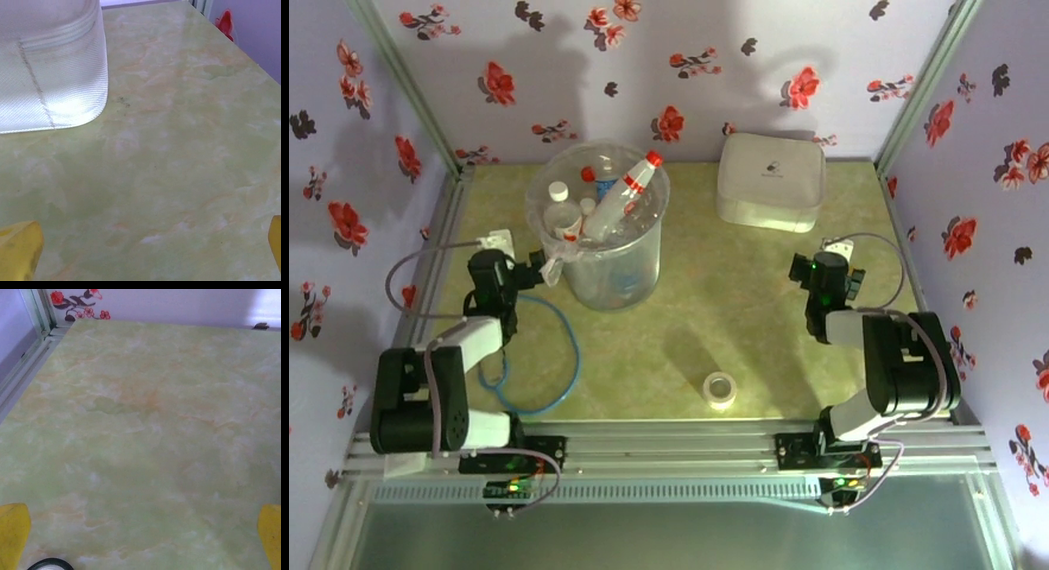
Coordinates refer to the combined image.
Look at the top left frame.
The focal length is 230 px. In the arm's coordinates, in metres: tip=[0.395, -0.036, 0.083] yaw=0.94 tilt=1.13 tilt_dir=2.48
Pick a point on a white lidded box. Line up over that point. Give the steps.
White lidded box: at (26, 64)
Spot straight below the gripper: (151, 267)
Offset right in the picture ≈ -0.086 m
Offset up in the picture ≈ 0.109 m
Picture right, in the arm's axes = (cos(yaw), sin(yaw)) = (cos(0.94), sin(0.94)) = (0.590, 0.808)
Picture up, in the arm's axes = (-sin(yaw), cos(yaw)) = (-0.808, 0.590)
Move = offset right * picture right + offset up * picture up = -0.086 * (0.590, 0.808) + 0.109 * (-0.808, 0.590) = (-0.139, -0.005) m
Goal = tip + move = (0.395, -0.036) + (-0.139, -0.005) = (0.256, -0.041) m
Distance to move = sqrt((-0.139)^2 + (-0.005)^2) = 0.139 m
Already lined up (within 0.02 m)? 0.139 >= 0.02, so no
